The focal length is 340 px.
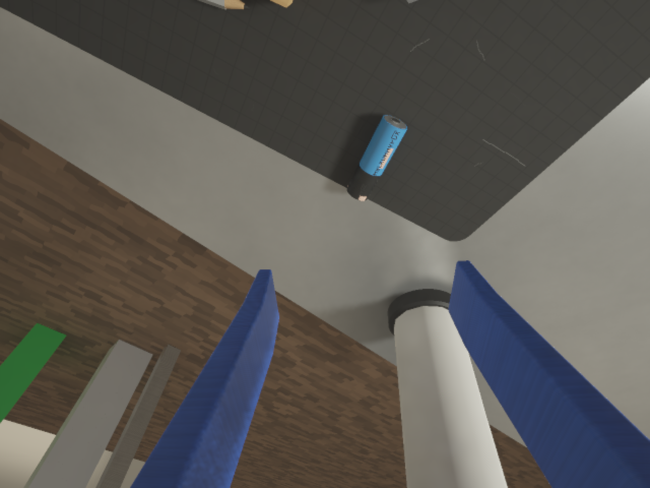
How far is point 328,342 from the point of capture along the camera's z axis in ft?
6.074

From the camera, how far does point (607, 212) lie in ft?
1.012

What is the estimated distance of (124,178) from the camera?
325mm

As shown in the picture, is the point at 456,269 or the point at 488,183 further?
the point at 488,183

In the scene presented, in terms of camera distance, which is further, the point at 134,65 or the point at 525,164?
the point at 525,164

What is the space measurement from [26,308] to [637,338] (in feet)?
8.228

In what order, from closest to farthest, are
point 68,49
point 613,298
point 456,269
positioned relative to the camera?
1. point 456,269
2. point 68,49
3. point 613,298

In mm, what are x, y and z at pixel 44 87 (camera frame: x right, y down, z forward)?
(-227, -126, 273)

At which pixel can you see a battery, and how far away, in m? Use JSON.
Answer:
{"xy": [376, 157], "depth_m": 0.267}

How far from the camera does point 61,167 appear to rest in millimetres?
1233

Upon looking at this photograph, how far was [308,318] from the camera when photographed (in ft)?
5.658

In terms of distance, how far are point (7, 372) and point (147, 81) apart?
2.272 m

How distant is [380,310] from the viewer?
0.428m

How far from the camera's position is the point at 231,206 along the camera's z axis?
33.8 cm

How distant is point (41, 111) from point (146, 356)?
211.9 centimetres

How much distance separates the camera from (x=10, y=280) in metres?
1.708

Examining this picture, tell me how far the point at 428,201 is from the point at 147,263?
5.025ft

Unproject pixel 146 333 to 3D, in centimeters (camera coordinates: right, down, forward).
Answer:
(-102.4, 51.6, 194.5)
